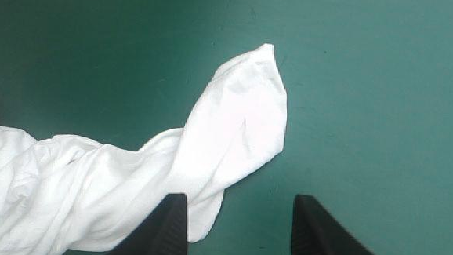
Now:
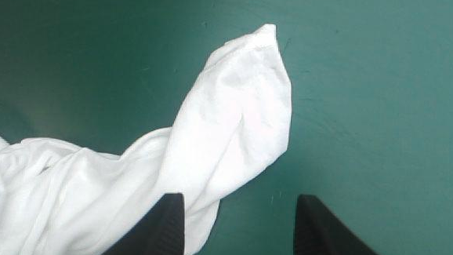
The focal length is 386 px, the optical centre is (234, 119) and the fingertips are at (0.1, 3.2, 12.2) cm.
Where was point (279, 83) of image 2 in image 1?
[276, 93]
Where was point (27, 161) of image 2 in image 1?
[57, 153]
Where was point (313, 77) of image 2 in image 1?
[306, 89]
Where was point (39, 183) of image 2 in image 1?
[67, 171]
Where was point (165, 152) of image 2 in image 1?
[178, 148]
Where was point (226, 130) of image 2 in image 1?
[230, 130]
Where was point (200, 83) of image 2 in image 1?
[209, 90]
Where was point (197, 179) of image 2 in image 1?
[205, 169]
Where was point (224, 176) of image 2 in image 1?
[228, 168]
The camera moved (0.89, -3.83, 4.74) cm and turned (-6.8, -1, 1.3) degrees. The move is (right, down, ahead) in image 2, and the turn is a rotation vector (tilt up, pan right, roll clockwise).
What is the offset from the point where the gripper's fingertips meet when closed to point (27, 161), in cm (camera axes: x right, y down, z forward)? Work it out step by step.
Same point in image 1: (57, 153)
Lens distortion: small
With the camera's turn undone = (57, 153) rotated by (6.8, 1, -1.3) degrees = (66, 111)
Disparity in y = 111 - 161 = -50 px
Pixels from centre = 111 - 119 = -8 px
Depth = (focal length · move down - pixels from centre · move ahead) / disparity = (386 · (-3.83) - (-8) · 4.74) / (-50) = (-1478.38 - (-37.92)) / (-50) = -1440.46 / (-50) = 28.8 cm
Right of the camera ≈ -15.3 cm
Down from the camera ≈ 3.0 cm
From the fingertips = (right, down, depth) - fingertips = (-15.3, 3.0, 28.8) - (0.1, 3.2, 12.2) = (-15.4, -0.2, 16.6) cm
Is that point where the fingertips would close? no
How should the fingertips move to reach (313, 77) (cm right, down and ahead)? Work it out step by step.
Same point in image 1: (306, 89)
Lens distortion: small
With the camera's turn undone = (306, 89) rotated by (6.8, 1, -1.3) degrees = (313, 40)
Disparity in y = 40 - 77 = -37 px
Pixels from centre = 40 - 119 = -79 px
Depth = (focal length · move down - pixels from centre · move ahead) / disparity = (386 · (-3.83) - (-79) · 4.74) / (-37) = (-1478.38 - (-374.46)) / (-37) = -1103.92 / (-37) = 29.8 cm
Right of the camera = (x - centre x) · depth / focal length = (313 - 234) · 29.8 / 386 = 6.1 cm
Down from the camera = (y - centre y) · depth / focal length = (77 - 119) · 29.8 / 386 = -3.2 cm
From the fingertips = (right, down, depth) - fingertips = (6.1, -3.2, 29.8) - (0.1, 3.2, 12.2) = (6.0, -6.4, 17.6) cm
Is that point where the fingertips would close? no
